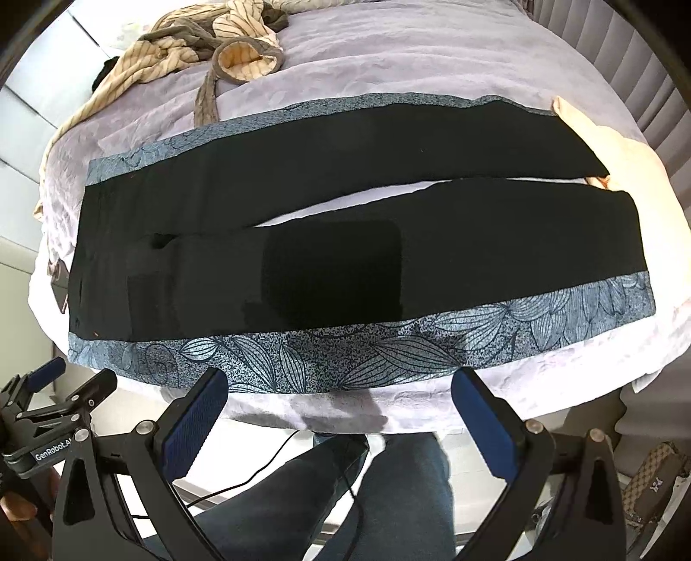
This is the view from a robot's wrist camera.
pixel (x=307, y=424) camera distance (centimeters) = 20
pixel (x=254, y=106) camera distance (centimeters) = 28
point-to-point distance pixel (x=254, y=106)–pixel (x=510, y=96) (centimeters) = 35
pixel (x=364, y=143) observed depth (centimeters) = 23
